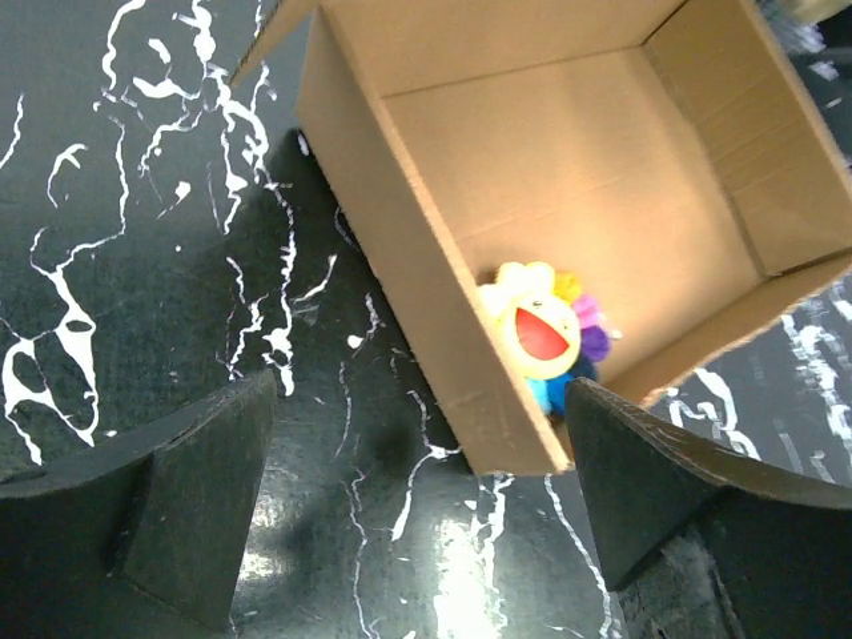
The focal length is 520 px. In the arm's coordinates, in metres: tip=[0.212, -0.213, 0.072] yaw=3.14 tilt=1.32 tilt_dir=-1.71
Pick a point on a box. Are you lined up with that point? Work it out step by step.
Box: at (634, 145)
Spot straight below the gripper: (345, 432)
Error right in the picture ≈ 0.163 m
Error up in the picture ≈ 0.188 m
Picture right, in the arm's axes = (cos(yaw), sin(yaw)) = (cos(3.14), sin(3.14)) = (-1.000, 0.002)
Picture up, in the arm's axes = (-sin(yaw), cos(yaw)) = (-0.002, -1.000)
Move = error right × picture right + error up × picture up = 0.163 × (-1.000, 0.002) + 0.188 × (-0.002, -1.000) = (-0.163, -0.188) m
Target = tip + move = (0.212, -0.213) + (-0.163, -0.188) = (0.049, -0.401) m
Distance to move = √((-0.163)² + (-0.188)²) = 0.249 m
Lined up (within 0.02 m)? 0.249 ≥ 0.02, so no
